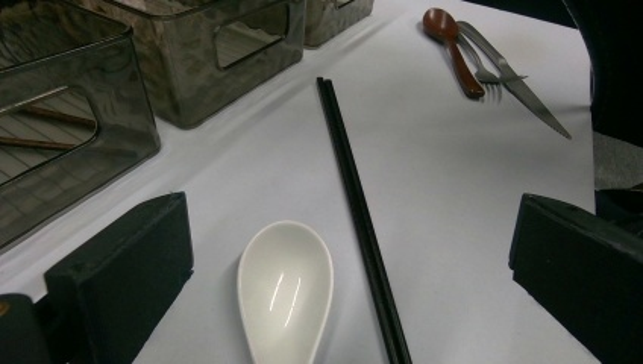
[request] depth from camera for the white ceramic spoon at x=285, y=282
Give it in inches. Return JSON.
[reply] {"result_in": 5.8}
[request] please estimate depth for the knife at x=540, y=106
Give it in inches. Return JSON.
[reply] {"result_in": 11.8}
[request] is the fork at x=487, y=76 more distant from the lens than the point at x=269, y=188
Return JSON.
[reply] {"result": true}
[request] Guess how far the brown spoon at x=454, y=43 is from the lens. Give it in inches. Return JSON.
[reply] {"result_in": 14.3}
[request] Calculate the distance from the white ceramic spoon at x=285, y=282 to the brown spoon at x=454, y=43. Give it in inches. Return JSON.
[reply] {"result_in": 13.3}
